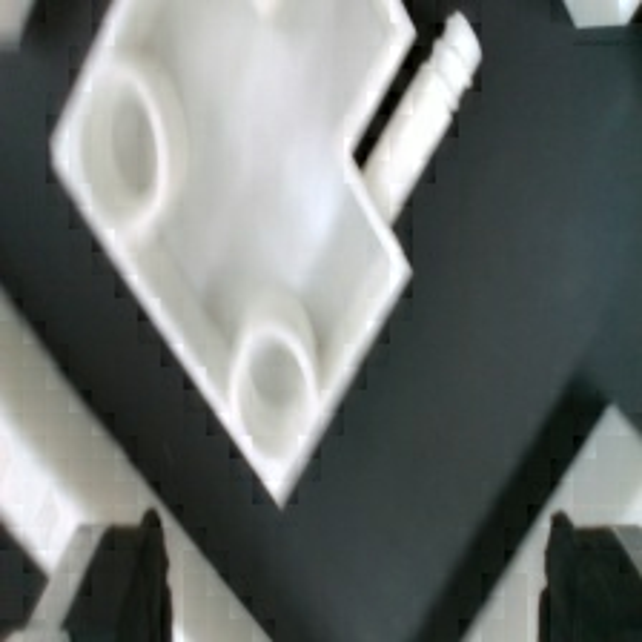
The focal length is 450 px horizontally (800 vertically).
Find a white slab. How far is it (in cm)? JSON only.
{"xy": [245, 216], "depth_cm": 18.3}
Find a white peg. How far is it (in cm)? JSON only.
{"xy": [425, 101], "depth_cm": 16.0}
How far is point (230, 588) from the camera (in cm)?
21.2
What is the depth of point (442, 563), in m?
0.211
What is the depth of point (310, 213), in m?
0.183
